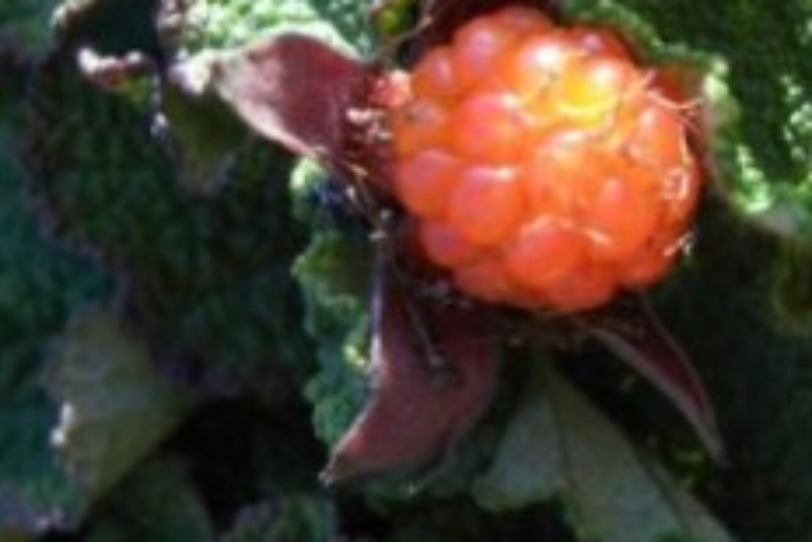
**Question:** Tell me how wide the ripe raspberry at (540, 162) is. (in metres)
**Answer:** ~0.012 m

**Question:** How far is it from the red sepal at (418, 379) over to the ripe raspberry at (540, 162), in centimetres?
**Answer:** ~1.1 cm

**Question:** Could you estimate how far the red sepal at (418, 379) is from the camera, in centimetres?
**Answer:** ~15.7 cm

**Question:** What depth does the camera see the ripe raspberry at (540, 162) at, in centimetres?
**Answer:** ~15.1 cm

